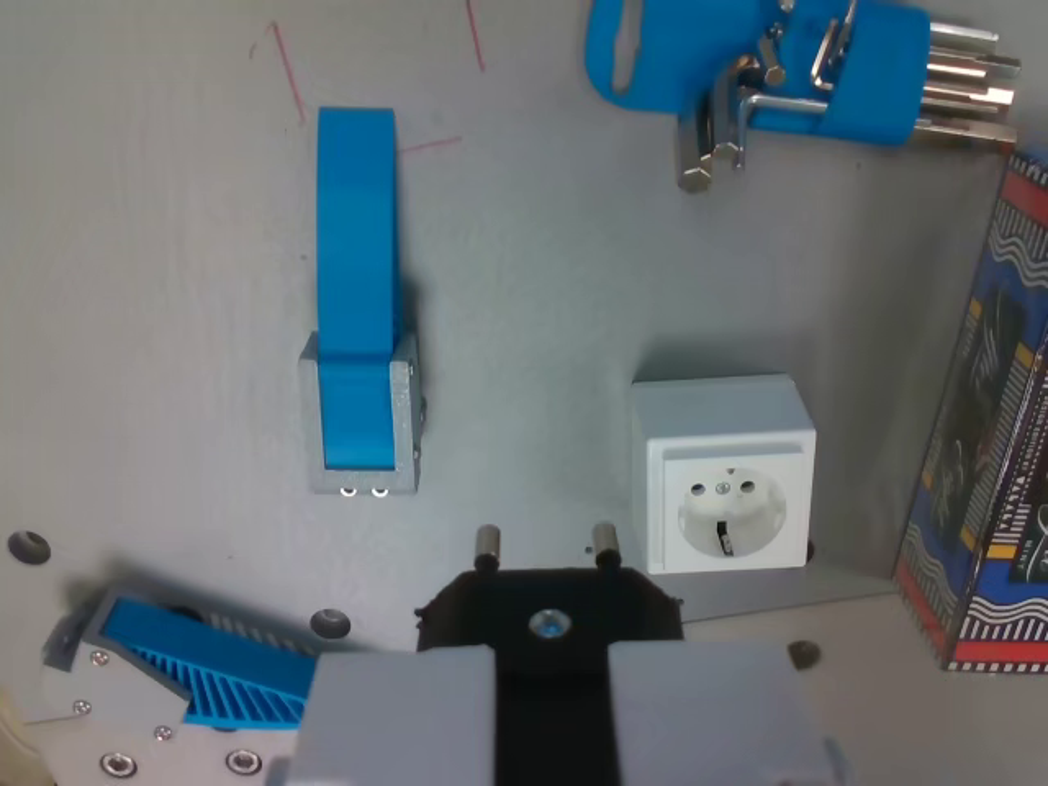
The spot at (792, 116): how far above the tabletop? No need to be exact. 22 mm.
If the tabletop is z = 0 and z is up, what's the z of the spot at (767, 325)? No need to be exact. 0 mm.
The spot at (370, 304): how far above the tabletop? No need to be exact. 29 mm.
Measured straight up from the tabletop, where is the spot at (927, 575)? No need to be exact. 31 mm.
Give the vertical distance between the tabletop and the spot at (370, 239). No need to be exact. 21 mm.
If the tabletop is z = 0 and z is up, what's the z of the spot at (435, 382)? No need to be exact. 0 mm.
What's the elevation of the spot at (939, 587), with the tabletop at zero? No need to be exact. 41 mm.
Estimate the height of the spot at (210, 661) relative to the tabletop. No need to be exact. 27 mm.
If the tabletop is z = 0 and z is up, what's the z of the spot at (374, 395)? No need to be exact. 40 mm.
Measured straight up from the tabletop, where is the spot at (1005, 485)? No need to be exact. 59 mm.
